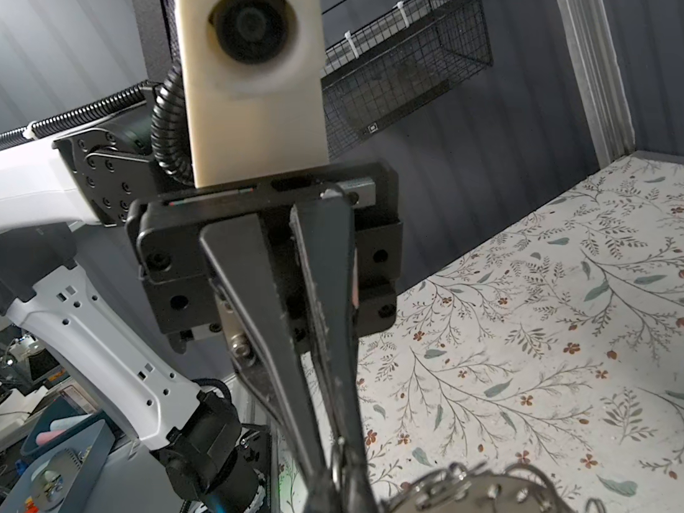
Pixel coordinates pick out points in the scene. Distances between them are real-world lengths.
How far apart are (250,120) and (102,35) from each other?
0.627m

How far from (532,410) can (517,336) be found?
4.26 inches

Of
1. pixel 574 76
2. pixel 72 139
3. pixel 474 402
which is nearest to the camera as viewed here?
pixel 72 139

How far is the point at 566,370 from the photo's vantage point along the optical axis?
17.49 inches

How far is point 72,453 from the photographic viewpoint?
2.665 ft

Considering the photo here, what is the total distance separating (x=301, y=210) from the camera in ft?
0.461

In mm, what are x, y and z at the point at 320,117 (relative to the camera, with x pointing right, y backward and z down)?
(-7, -140, -44)

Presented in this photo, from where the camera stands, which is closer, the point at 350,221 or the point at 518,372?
the point at 350,221

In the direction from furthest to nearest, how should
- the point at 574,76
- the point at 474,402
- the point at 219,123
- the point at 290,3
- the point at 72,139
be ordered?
the point at 574,76, the point at 474,402, the point at 72,139, the point at 219,123, the point at 290,3

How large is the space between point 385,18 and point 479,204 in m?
0.349

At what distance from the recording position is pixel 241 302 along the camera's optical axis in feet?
0.396

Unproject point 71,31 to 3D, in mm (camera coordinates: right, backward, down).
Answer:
(-388, -598, -303)

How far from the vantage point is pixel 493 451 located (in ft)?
1.357

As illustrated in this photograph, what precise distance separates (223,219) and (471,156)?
0.689 meters

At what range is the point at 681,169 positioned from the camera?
0.615 metres

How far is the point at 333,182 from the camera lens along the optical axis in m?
0.165

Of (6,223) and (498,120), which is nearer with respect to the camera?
(6,223)

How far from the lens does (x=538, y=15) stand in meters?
0.698

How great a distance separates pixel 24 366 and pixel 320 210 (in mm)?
1375

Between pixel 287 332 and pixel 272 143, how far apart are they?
6.3 cm

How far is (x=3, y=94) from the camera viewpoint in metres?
0.608

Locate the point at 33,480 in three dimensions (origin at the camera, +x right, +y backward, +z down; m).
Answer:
(-0.584, -0.799, 0.397)

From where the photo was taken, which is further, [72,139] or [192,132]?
[72,139]
